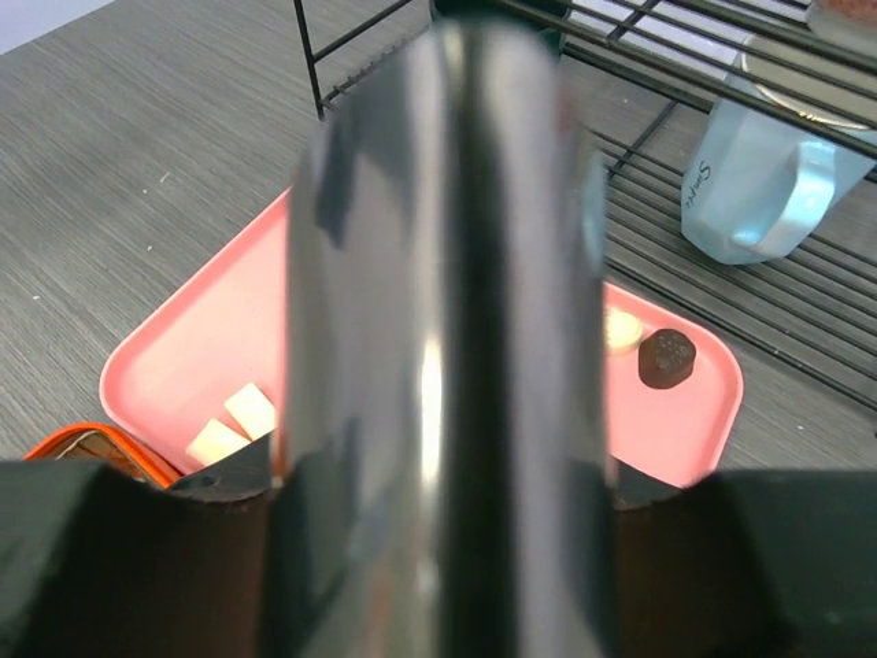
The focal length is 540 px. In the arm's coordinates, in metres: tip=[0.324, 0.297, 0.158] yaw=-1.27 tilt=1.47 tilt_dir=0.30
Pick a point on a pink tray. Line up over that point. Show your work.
Pink tray: at (211, 342)
Spot straight below the gripper: (436, 522)
Error right in the image ≈ -0.132 m
Error up in the image ≈ 0.100 m
Image right, in the arm's axes = (cos(yaw), sin(yaw)) = (cos(-1.27), sin(-1.27)) = (0.296, -0.955)
Image up, in the arm's axes = (-sin(yaw), cos(yaw)) = (0.955, 0.296)
Move = error right · image right + error up · image up = -0.132 · (0.296, -0.955) + 0.100 · (0.955, 0.296) = (0.056, 0.156) m
Goal = tip + move = (0.324, 0.297) + (0.056, 0.156) = (0.380, 0.453) m
Length of the move = √(0.056² + 0.156²) = 0.166 m
Already lined up (within 0.02 m)? 0.166 ≥ 0.02, so no
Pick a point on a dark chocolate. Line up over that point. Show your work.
Dark chocolate: at (668, 355)
Spot straight below the gripper: (436, 522)
Error right in the image ≈ 0.125 m
Error up in the image ≈ 0.082 m
Image right, in the arm's axes = (cos(yaw), sin(yaw)) = (cos(-1.27), sin(-1.27)) = (0.296, -0.955)
Image up, in the arm's axes = (-sin(yaw), cos(yaw)) = (0.955, 0.296)
Move = error right · image right + error up · image up = 0.125 · (0.296, -0.955) + 0.082 · (0.955, 0.296) = (0.115, -0.095) m
Goal = tip + move = (0.324, 0.297) + (0.115, -0.095) = (0.439, 0.202) m
Length of the move = √(0.115² + (-0.095)²) = 0.149 m
Already lined up (within 0.02 m)? 0.149 ≥ 0.02, so no
